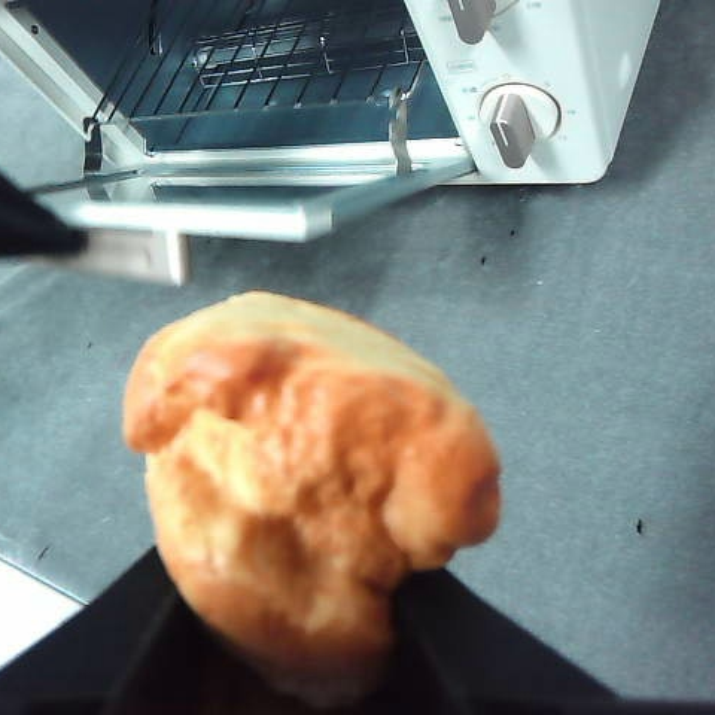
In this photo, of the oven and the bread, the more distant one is the oven.
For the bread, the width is 0.04 metres.
